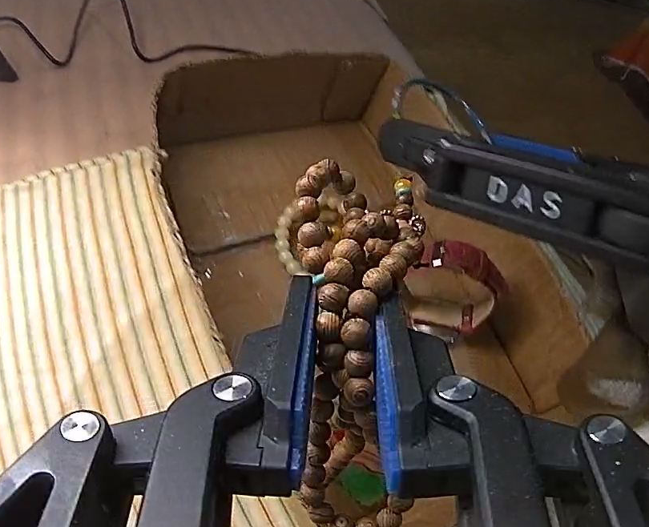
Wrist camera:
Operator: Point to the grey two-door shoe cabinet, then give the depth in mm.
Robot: not in this picture
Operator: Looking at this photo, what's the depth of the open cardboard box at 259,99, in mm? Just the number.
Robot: 301
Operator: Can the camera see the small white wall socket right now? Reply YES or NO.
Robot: NO
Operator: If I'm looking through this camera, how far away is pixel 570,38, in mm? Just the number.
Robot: 1405
